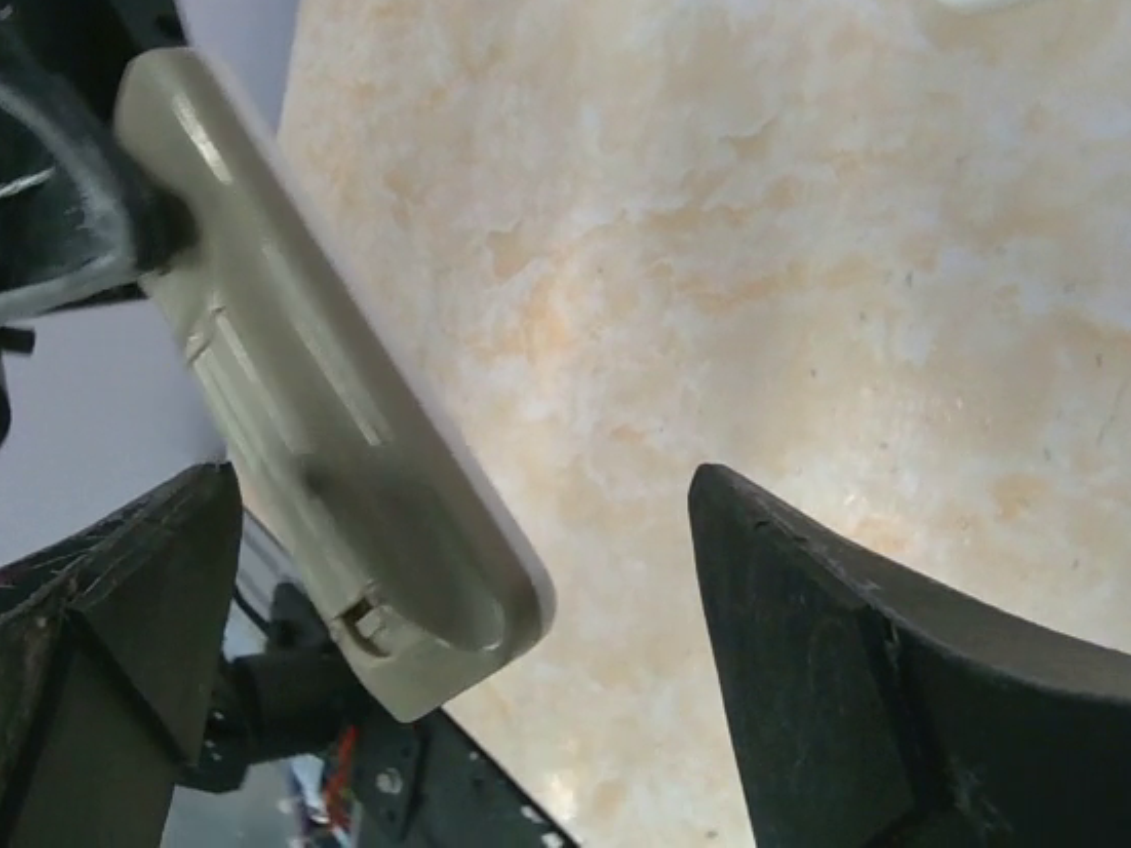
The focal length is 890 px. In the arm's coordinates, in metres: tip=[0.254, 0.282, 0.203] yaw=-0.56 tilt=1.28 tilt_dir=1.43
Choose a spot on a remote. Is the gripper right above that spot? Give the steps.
Remote: at (310, 417)
Spot straight below the gripper: (459, 483)
Offset right in the image ≈ -0.014 m
Offset up in the image ≈ 0.011 m
Image right, in the arm's axes = (cos(yaw), sin(yaw)) = (cos(-0.56), sin(-0.56)) = (0.847, -0.531)
Image up, in the arm's axes = (-sin(yaw), cos(yaw)) = (0.531, 0.847)
Move = offset right × image right + offset up × image up = -0.014 × (0.847, -0.531) + 0.011 × (0.531, 0.847) = (-0.006, 0.017) m
New position = tip + move = (0.254, 0.282) + (-0.006, 0.017) = (0.248, 0.299) m
Distance to move = √((-0.006)² + 0.017²) = 0.018 m
Lined up (within 0.02 m)? 0.018 < 0.02, so yes
